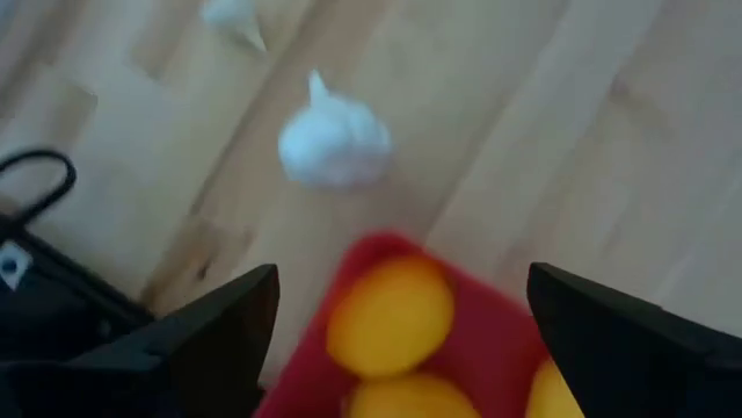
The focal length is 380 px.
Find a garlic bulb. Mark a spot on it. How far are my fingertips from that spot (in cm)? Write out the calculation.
Where the fingertips would meet: pixel (408, 278), depth ≈ 11.0 cm
Garlic bulb: pixel (336, 143), depth ≈ 18.6 cm
Forward = object depth - fingertip depth = 18.6 - 11.0 = 7.6 cm
Right of the fingertips ≈ -2.8 cm
Down from the fingertips ≈ -5.3 cm
Distance = √(forward² + right² + down²) = √(7.6² + (-2.8)² + (-5.3)²) = 9.7 cm
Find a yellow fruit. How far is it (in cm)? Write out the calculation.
Location: (390, 321)
Opposite edges: (350, 370), (437, 267)
Apparent size = √((437 - 350)² + (370 - 267)²) = 135 px
Physical size ≈ 7.1 cm
Distance from the camera = focal length × physical size / apparent size = 380 × 7.1 / 135 = 20.0 cm
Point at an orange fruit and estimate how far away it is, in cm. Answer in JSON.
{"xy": [547, 400], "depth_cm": 19.9}
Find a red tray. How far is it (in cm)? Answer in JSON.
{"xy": [490, 354], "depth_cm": 23.1}
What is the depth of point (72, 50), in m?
0.239
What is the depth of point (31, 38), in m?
0.240
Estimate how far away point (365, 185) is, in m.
0.228
